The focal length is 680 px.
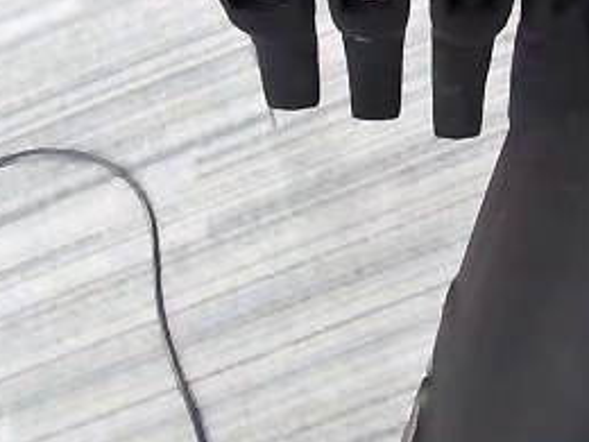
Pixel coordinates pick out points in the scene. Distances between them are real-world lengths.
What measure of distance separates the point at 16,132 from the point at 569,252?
0.806m

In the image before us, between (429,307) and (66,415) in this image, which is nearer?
(429,307)

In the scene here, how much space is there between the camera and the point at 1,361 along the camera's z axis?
2.549ft

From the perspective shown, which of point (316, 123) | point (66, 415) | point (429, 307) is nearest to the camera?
point (429, 307)

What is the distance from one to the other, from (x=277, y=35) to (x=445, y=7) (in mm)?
36

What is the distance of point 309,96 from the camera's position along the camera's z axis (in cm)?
14.4

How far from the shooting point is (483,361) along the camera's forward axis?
0.349 feet

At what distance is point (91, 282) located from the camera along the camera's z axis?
75.0cm

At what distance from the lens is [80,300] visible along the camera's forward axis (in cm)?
75.2

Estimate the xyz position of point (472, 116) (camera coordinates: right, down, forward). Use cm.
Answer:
(3.8, -2.2, 14.4)

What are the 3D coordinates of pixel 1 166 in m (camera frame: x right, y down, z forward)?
(-0.300, -0.063, 0.812)

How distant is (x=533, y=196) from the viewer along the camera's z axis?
0.086 meters

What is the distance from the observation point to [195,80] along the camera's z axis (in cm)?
73.7

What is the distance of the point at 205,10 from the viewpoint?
2.444 ft

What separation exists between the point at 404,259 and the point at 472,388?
523 millimetres

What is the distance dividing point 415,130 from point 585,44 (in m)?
0.577

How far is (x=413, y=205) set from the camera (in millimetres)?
632

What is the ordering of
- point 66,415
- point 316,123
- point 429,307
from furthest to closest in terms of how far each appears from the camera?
point 66,415 > point 316,123 > point 429,307

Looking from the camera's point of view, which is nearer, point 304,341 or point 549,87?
point 549,87

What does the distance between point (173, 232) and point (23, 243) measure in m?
0.165

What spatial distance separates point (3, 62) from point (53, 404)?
0.370 m

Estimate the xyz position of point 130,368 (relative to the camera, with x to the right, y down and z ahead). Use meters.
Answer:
(-0.146, 0.134, 0.721)
